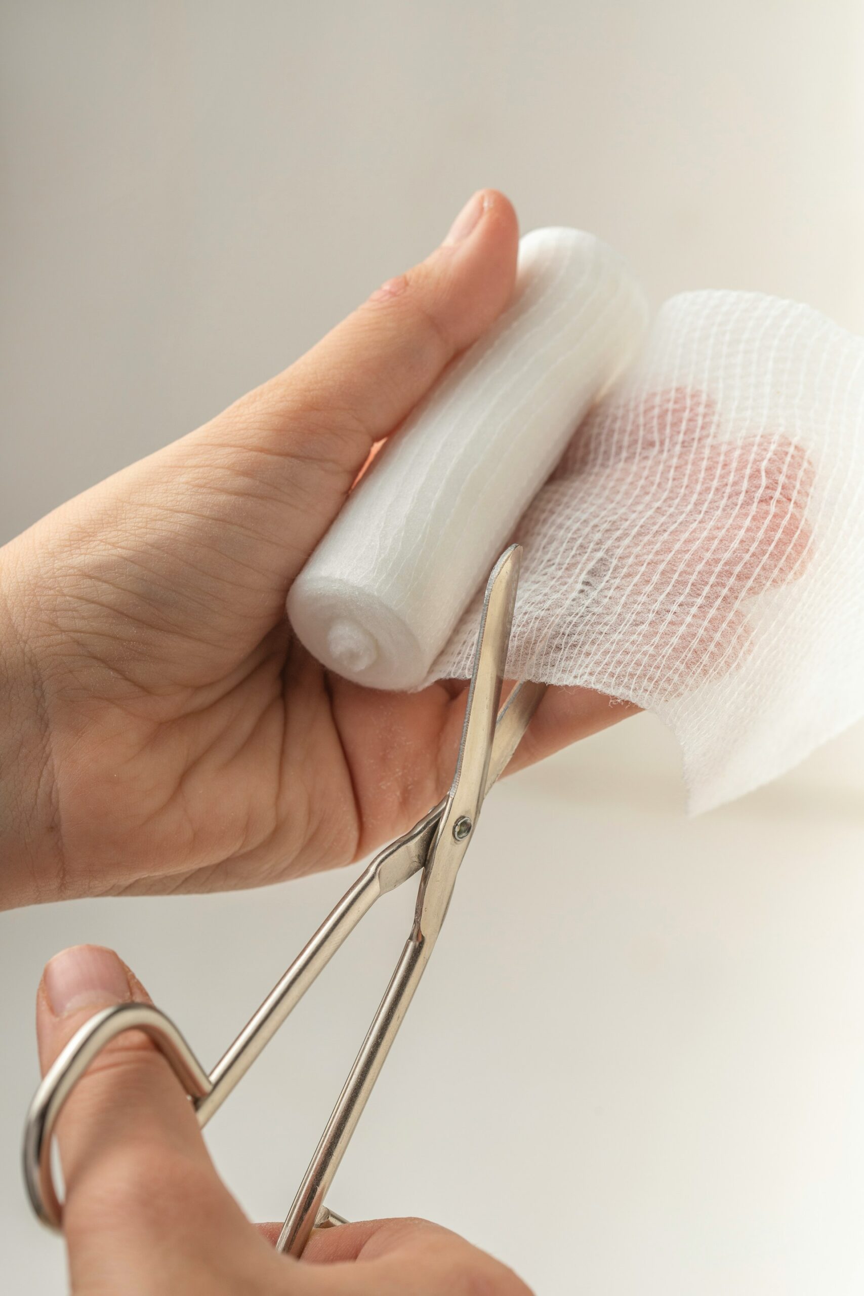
What's the range from the camera to the scissors seen at x=360, y=897? -> That's 30.9 centimetres.
How far is the white gauze roll seen at x=466, y=467 away from point x=688, y=1023? -> approx 20.7 centimetres
From the camera's viewpoint, is the scissor handle ring seen at x=75, y=1070 closer in than the white gauze roll seen at x=466, y=467? Write 1 for yes and 0 for no. -> 1
From where this photo was taken, how far away is point x=314, y=800? -> Close to 40.9 centimetres.
